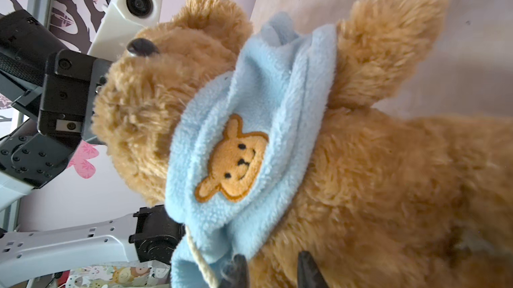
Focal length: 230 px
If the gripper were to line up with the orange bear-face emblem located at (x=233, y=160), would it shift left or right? Left
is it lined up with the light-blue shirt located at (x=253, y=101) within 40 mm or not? No
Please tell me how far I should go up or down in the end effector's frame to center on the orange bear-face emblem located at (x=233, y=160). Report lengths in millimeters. 35 mm up
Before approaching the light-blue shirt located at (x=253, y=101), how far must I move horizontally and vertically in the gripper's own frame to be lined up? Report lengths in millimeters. 6 mm left, then 55 mm up
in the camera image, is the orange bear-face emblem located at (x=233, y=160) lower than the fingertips No
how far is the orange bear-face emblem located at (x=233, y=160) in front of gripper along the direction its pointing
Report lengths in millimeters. 20 mm
